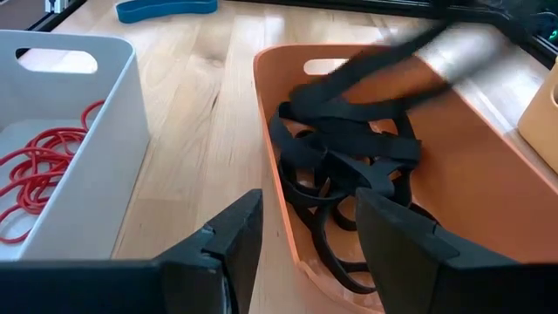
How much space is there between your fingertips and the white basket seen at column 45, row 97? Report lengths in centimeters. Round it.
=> 25 cm
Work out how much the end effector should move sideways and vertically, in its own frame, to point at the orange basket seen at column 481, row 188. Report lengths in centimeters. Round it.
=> right: 13 cm, down: 3 cm
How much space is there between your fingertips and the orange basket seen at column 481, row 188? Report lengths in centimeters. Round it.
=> 15 cm
